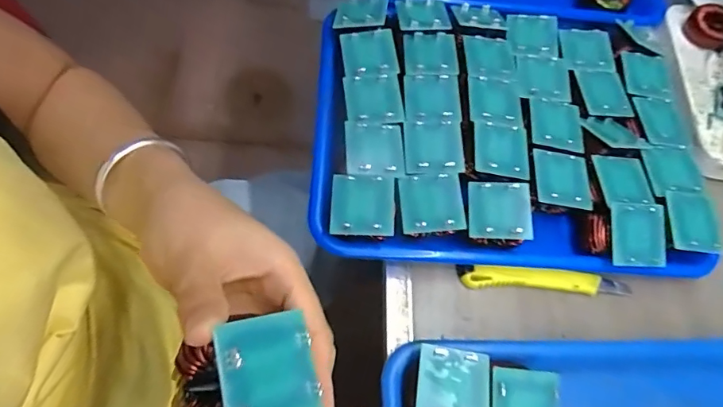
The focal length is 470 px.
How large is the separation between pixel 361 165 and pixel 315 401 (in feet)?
0.640

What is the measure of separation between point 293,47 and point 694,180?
1.323 meters

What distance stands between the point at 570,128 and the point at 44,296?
0.390 m

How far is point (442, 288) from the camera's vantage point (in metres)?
0.375

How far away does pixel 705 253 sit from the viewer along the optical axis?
36.4cm

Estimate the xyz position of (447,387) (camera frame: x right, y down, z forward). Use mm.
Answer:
(54, 115, 293)

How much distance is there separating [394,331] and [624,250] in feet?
0.601

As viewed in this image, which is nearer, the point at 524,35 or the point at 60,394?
the point at 60,394

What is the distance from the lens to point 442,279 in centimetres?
37.7

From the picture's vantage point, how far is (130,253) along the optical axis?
341 mm

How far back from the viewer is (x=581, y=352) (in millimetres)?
335

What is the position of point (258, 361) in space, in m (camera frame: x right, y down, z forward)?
(-0.038, 0.058, 0.173)

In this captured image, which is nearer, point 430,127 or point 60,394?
point 60,394

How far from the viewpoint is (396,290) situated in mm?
366

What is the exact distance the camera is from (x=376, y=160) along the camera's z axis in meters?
0.355

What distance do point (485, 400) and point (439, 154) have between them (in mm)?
176

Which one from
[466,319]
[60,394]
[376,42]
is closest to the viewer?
[60,394]

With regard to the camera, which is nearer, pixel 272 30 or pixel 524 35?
pixel 524 35

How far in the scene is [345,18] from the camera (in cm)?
40.5

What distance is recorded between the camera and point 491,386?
11.49 inches

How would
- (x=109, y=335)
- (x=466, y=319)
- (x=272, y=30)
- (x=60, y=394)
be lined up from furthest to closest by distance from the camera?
(x=272, y=30) > (x=466, y=319) > (x=109, y=335) > (x=60, y=394)

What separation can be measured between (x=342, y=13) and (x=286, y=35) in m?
1.181

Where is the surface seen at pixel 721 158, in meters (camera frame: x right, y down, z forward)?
(0.327, -0.041, 0.425)
